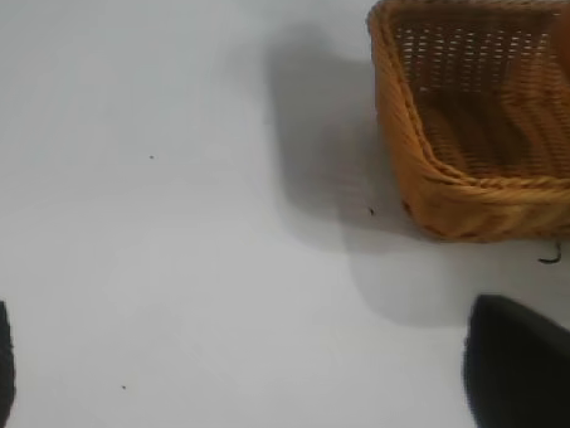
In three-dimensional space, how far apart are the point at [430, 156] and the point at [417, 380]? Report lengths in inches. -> About 5.2 inches
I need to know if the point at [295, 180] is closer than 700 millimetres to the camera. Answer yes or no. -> Yes
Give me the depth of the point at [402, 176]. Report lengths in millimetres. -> About 427 millimetres
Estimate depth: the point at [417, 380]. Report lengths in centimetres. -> About 39.3 centimetres
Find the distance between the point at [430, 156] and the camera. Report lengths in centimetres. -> About 38.5 centimetres
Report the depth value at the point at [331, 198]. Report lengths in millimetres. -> About 478 millimetres
